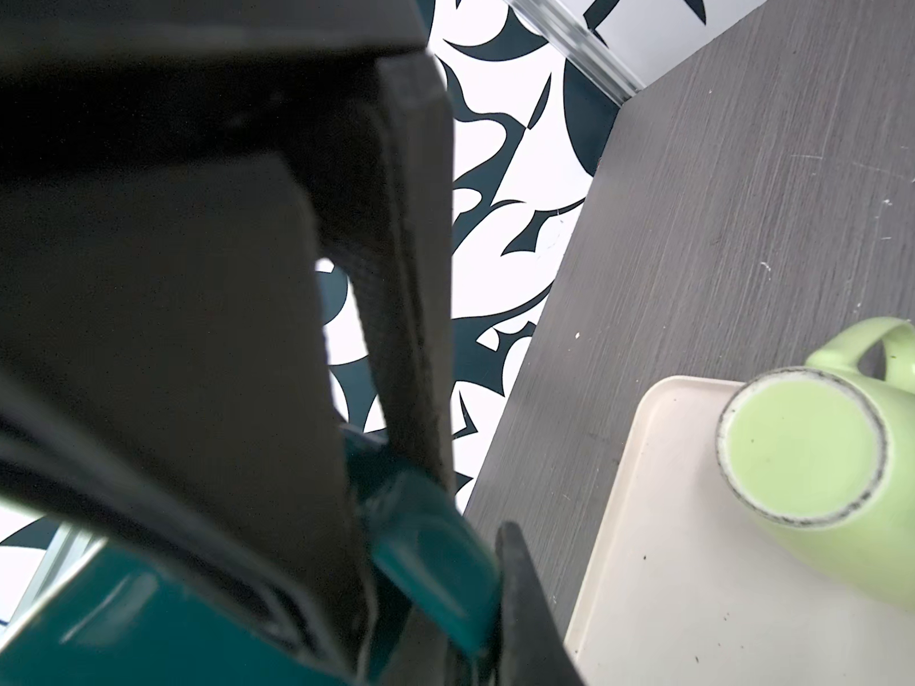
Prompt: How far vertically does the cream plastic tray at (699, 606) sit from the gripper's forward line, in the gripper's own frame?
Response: 170 mm down

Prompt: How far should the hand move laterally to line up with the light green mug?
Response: 130 mm right

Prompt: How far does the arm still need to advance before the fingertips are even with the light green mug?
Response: 39 mm

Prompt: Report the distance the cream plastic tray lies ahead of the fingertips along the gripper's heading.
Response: 81 mm

